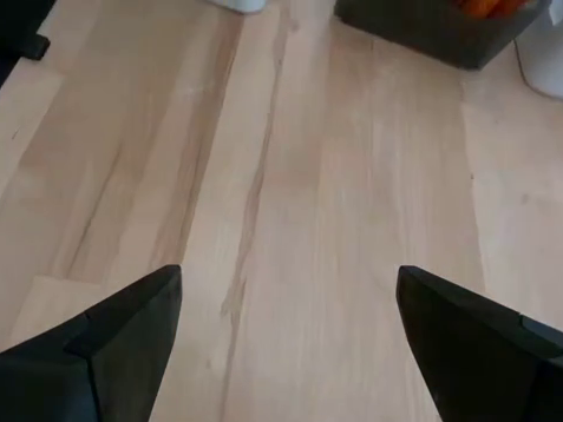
Q: Tell me the horizontal and vertical moves to align the end effector with the dark grey tray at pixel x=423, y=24.
1) 162 millimetres to the right / 101 millimetres down 2) 162 millimetres to the left / 101 millimetres down 3) 162 millimetres to the right / 101 millimetres up 4) 162 millimetres to the left / 101 millimetres up
A: 3) 162 millimetres to the right / 101 millimetres up
Q: In the direction the gripper is pointing, how far off is the dark grey tray?
1) 336 millimetres 2) 590 millimetres 3) 1037 millimetres
A: 1) 336 millimetres
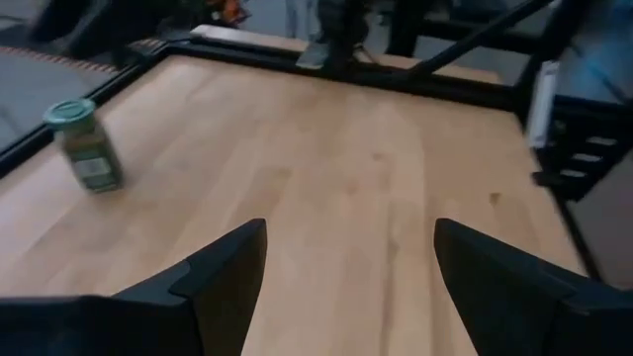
Q: Tell me the horizontal and vertical moves to align the end effector with the green lid.
1) 274 millimetres to the right / 7 millimetres up 2) 274 millimetres to the left / 7 millimetres up
A: 2) 274 millimetres to the left / 7 millimetres up
Q: In the direction the gripper is pointing, how far off is the green lid?
1) 240 millimetres 2) 122 millimetres 3) 473 millimetres 4) 929 millimetres
A: 1) 240 millimetres
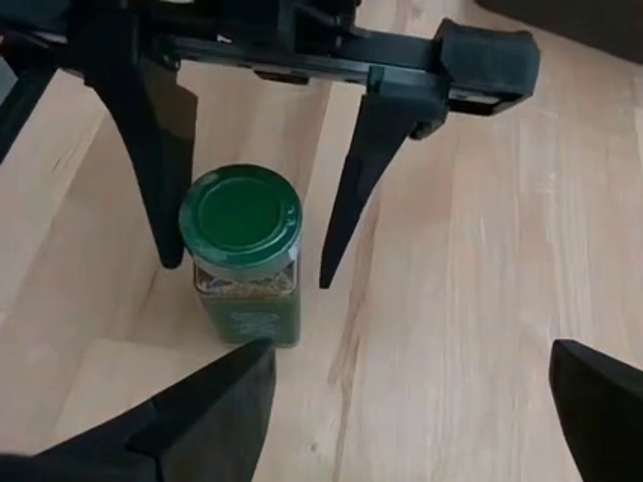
Q: Tell me the horizontal and vertical moves to align the end effector with the green-lidded spice jar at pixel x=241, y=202.
1) 57 millimetres to the left / 16 millimetres up 2) 57 millimetres to the right / 16 millimetres up
A: 1) 57 millimetres to the left / 16 millimetres up
Q: In the direction the gripper is pointing, how far off is the green-lidded spice jar?
1) 171 millimetres 2) 119 millimetres 3) 83 millimetres 4) 58 millimetres
A: 3) 83 millimetres
